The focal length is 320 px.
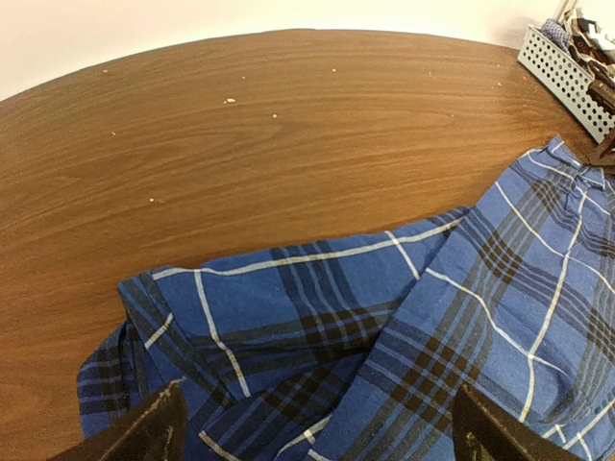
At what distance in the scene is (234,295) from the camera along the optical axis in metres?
0.158

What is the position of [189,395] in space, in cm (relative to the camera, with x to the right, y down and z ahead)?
(-6.7, 8.3, 15.0)

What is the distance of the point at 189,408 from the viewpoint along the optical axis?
5.76 inches

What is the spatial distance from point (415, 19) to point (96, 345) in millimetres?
662

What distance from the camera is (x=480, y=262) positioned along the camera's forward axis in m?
0.207

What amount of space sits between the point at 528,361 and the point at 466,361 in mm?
53

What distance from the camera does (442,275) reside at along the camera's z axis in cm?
19.1

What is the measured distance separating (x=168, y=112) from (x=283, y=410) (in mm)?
297

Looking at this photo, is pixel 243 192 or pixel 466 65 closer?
pixel 243 192

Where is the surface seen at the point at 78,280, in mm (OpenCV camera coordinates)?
(-177, 31, 195)

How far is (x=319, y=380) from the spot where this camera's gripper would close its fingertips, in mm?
71

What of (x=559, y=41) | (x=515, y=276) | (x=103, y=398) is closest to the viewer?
(x=103, y=398)

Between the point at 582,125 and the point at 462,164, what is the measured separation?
14.35 inches

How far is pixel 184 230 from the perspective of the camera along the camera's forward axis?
22.7 centimetres

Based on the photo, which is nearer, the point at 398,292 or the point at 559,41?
the point at 398,292

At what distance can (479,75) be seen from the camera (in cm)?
42.4

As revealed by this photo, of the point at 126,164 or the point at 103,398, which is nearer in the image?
the point at 103,398

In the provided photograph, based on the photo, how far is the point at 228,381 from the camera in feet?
0.505

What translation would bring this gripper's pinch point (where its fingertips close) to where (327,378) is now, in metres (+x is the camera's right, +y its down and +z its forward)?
(0.005, 0.021, 0.069)

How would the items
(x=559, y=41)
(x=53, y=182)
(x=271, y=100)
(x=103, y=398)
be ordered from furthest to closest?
(x=559, y=41)
(x=271, y=100)
(x=53, y=182)
(x=103, y=398)

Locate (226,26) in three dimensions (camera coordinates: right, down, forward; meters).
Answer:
(-0.136, -0.327, 0.408)

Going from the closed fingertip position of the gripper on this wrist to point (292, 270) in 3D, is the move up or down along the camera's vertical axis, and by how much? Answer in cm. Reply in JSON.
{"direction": "up", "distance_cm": 3.6}

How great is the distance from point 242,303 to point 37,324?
17.2cm

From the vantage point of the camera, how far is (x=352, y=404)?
14.7cm

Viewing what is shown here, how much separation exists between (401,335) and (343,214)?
0.114 m

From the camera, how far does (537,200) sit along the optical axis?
0.265 m

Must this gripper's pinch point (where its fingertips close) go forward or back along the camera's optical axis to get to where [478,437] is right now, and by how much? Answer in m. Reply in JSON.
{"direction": "back", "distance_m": 0.020}
